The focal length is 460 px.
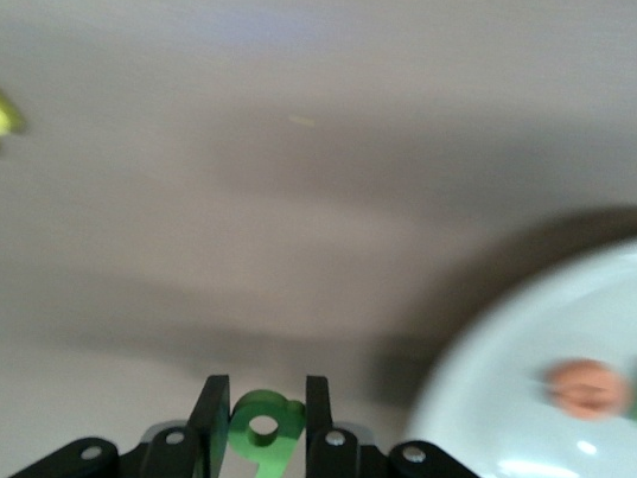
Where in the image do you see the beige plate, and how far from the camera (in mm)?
(510, 450), 208 mm

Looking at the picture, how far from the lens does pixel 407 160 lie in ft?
0.54

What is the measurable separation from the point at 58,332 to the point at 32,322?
12mm

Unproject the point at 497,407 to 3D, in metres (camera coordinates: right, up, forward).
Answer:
(0.076, -0.072, 0.198)

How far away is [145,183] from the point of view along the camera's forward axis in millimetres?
167

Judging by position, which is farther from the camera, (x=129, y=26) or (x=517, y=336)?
(x=517, y=336)

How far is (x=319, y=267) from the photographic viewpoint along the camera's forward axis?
180 mm

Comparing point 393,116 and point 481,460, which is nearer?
point 393,116

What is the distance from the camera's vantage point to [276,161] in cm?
16.4

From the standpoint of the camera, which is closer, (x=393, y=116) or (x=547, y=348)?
(x=393, y=116)

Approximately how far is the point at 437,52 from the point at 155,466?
0.476 feet

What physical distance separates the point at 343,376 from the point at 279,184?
0.292 ft

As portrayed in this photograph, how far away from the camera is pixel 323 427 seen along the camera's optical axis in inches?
4.83

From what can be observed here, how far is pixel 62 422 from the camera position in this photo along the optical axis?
20.9 cm

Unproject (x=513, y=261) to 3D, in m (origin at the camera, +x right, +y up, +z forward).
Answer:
(0.075, -0.009, 0.179)

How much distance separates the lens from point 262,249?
6.97 inches

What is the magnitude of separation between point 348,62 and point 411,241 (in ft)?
0.23

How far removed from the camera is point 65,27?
0.15 meters
